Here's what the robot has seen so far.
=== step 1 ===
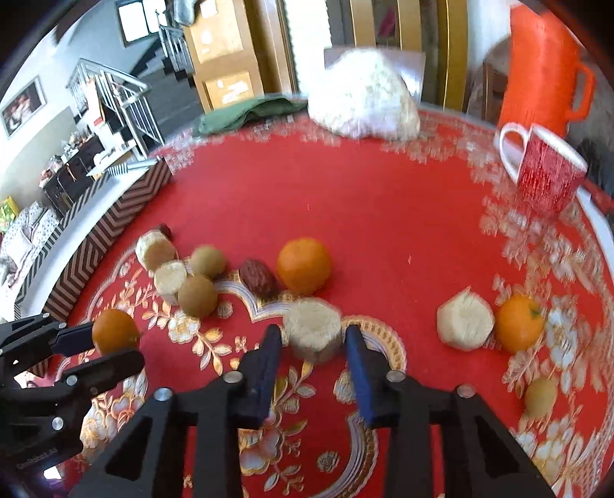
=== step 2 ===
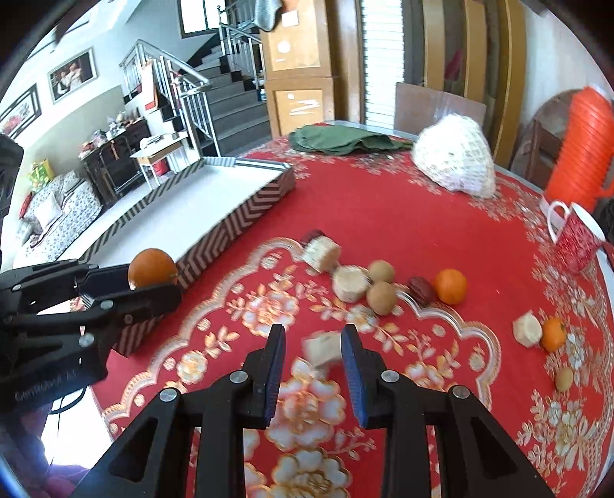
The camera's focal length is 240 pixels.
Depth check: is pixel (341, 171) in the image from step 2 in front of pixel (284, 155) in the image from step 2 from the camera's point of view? Yes.
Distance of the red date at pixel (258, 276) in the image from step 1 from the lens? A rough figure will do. 0.14 m.
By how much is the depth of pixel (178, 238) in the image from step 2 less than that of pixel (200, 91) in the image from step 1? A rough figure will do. 0.57 m.
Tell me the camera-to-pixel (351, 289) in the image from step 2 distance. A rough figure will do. 0.20 m.
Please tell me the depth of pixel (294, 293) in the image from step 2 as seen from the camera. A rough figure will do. 0.22 m.
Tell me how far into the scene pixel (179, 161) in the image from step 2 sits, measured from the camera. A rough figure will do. 2.21 m.
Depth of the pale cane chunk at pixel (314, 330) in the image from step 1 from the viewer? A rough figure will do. 0.11 m.
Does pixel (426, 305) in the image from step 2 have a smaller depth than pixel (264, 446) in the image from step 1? No.
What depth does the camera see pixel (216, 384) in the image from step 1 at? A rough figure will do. 0.07 m.
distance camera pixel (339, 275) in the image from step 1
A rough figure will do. 0.15 m.
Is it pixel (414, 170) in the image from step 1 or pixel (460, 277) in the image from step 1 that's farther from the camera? Pixel (414, 170) in the image from step 1.
